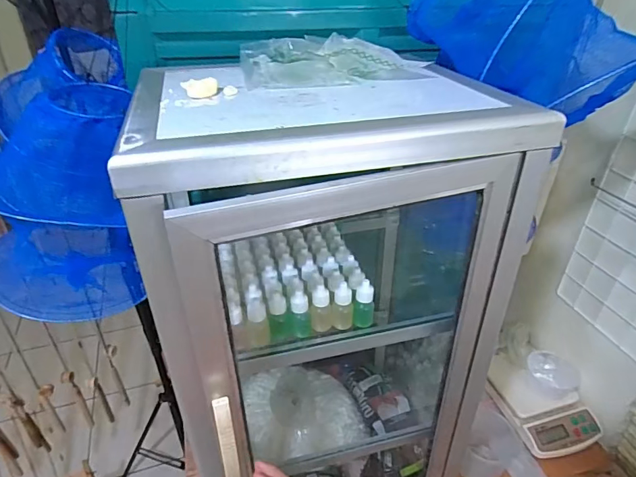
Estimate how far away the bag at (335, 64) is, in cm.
48.6
